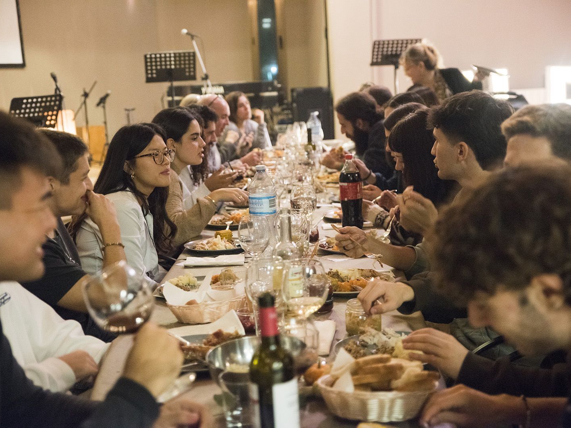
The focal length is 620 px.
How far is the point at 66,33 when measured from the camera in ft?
37.6

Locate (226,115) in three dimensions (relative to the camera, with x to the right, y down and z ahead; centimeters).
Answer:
(-56, -93, 585)

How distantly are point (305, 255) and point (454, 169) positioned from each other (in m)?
0.67

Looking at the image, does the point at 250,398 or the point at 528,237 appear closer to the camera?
the point at 528,237

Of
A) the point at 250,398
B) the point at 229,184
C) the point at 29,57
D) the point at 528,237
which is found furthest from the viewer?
the point at 29,57

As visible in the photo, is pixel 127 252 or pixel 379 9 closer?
pixel 127 252

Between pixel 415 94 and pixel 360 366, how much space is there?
3.55 m

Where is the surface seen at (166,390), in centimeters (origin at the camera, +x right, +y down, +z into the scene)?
(-20, 30, 105)

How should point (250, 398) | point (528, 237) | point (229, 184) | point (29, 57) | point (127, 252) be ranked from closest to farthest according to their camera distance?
1. point (528, 237)
2. point (250, 398)
3. point (127, 252)
4. point (229, 184)
5. point (29, 57)

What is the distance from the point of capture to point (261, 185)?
298 centimetres

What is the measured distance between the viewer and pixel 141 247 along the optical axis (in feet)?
8.77

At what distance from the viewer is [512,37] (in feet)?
28.4

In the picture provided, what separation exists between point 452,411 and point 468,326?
0.97 meters

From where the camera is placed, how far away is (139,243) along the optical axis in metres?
2.63

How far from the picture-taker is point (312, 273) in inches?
57.2

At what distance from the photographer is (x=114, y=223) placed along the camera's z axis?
236cm

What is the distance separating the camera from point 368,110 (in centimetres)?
496

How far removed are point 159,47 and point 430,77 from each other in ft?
26.0

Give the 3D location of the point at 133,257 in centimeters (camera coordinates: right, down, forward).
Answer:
(-63, 18, 257)

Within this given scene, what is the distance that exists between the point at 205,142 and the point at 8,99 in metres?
8.37

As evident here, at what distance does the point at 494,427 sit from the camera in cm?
120

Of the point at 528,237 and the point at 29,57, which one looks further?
the point at 29,57

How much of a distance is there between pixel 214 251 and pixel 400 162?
100cm
